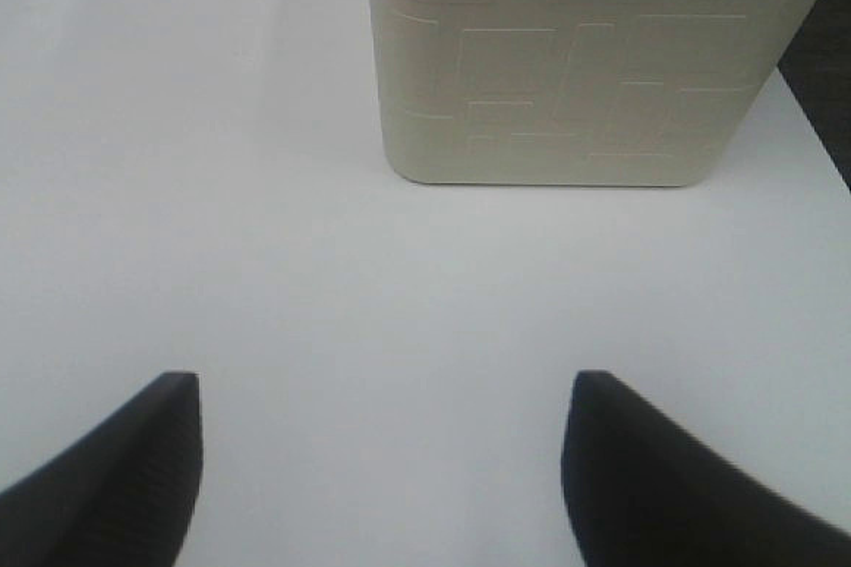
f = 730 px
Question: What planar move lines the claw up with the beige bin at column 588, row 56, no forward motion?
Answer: right 0.11 meters and up 0.02 meters

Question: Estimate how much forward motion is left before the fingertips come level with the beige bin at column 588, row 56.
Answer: 0.28 meters

